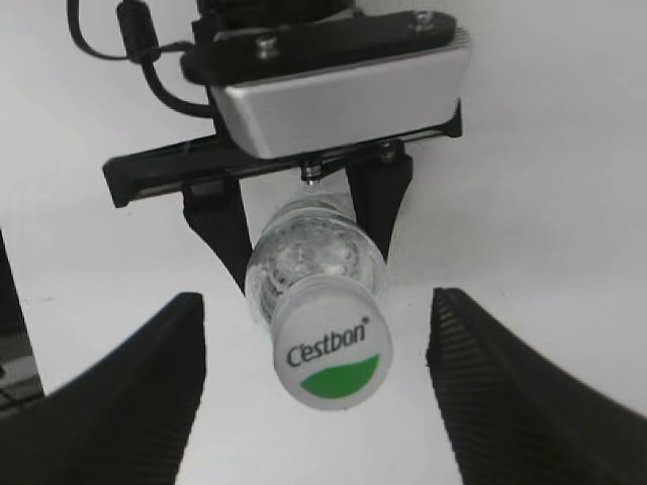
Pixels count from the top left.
camera depth of point (389, 182):
21.6 centimetres
direct distance the white cap at (331, 354)–point (389, 182):
11.1 centimetres
depth reading for the white cap at (331, 354):
12.1 centimetres
depth reading for point (392, 305):
30.1 centimetres
point (472, 320) vs point (277, 87) farther:
point (277, 87)
distance camera to point (439, 63):
13.1 centimetres
z offset point (393, 380) from point (187, 422):
20.0 centimetres
spatial distance point (187, 422) to point (277, 87):
8.1 centimetres
